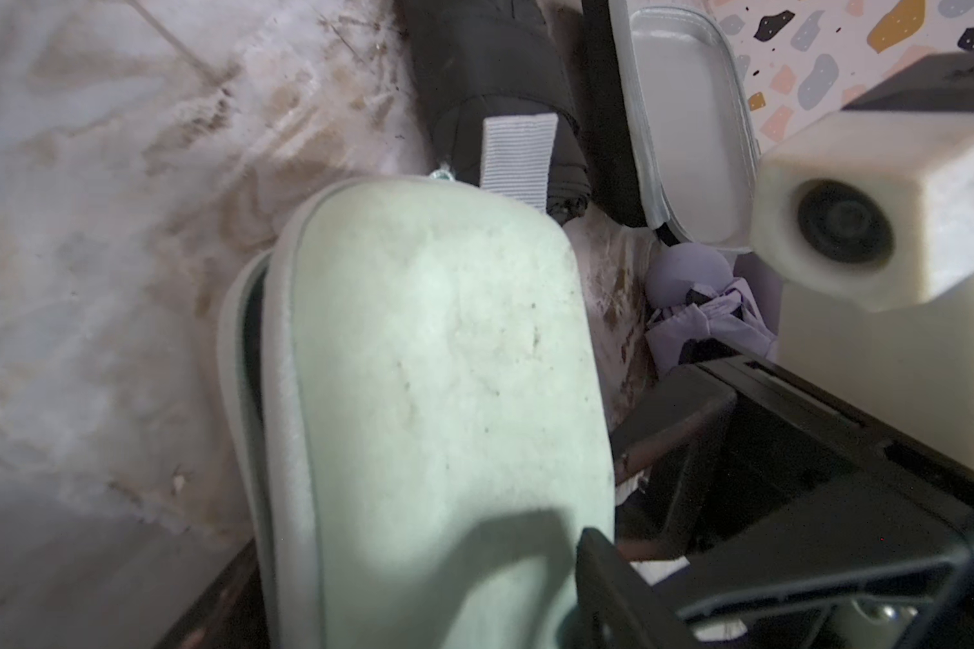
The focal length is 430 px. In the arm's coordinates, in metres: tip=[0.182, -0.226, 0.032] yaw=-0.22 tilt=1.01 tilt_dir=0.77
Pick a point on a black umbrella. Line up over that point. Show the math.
Black umbrella: pixel (475, 38)
Where the gripper would land: (369, 538)
Error right in the image ≈ 0.014 m
Error up in the image ≈ 0.140 m
Image right, in the arm's axes = (cos(yaw), sin(yaw)) = (cos(-0.22), sin(-0.22)) = (0.976, -0.218)
Image up, in the arm's axes = (-sin(yaw), cos(yaw)) = (0.218, 0.976)
Move = error right * image right + error up * image up = 0.014 * (0.976, -0.218) + 0.140 * (0.218, 0.976) = (0.044, 0.134) m
New position = tip + move = (0.182, -0.226) + (0.044, 0.134) = (0.226, -0.092) m
Length of the move = sqrt(0.044^2 + 0.134^2) = 0.141 m
Lined up already (within 0.02 m)? 0.141 >= 0.02, so no
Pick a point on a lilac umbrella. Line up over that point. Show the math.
Lilac umbrella: pixel (689, 298)
Where the gripper would land: (369, 538)
Error right in the image ≈ 0.166 m
Error up in the image ≈ 0.090 m
Image right, in the arm's axes = (cos(yaw), sin(yaw)) = (cos(-0.22), sin(-0.22)) = (0.976, -0.218)
Image up, in the arm's axes = (-sin(yaw), cos(yaw)) = (0.218, 0.976)
Move = error right * image right + error up * image up = 0.166 * (0.976, -0.218) + 0.090 * (0.218, 0.976) = (0.182, 0.052) m
New position = tip + move = (0.182, -0.226) + (0.182, 0.052) = (0.364, -0.174) m
Length of the move = sqrt(0.182^2 + 0.052^2) = 0.189 m
Lined up already (within 0.02 m)? 0.189 >= 0.02, so no
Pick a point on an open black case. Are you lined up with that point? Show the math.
Open black case: pixel (683, 126)
Where the gripper would land: (369, 538)
Error right in the image ≈ 0.235 m
Error up in the image ≈ 0.229 m
Image right, in the arm's axes = (cos(yaw), sin(yaw)) = (cos(-0.22), sin(-0.22)) = (0.976, -0.218)
Image up, in the arm's axes = (-sin(yaw), cos(yaw)) = (0.218, 0.976)
Move = error right * image right + error up * image up = 0.235 * (0.976, -0.218) + 0.229 * (0.218, 0.976) = (0.279, 0.172) m
New position = tip + move = (0.182, -0.226) + (0.279, 0.172) = (0.461, -0.054) m
Length of the move = sqrt(0.279^2 + 0.172^2) = 0.328 m
Lined up (within 0.02 m)? 0.328 >= 0.02, so no
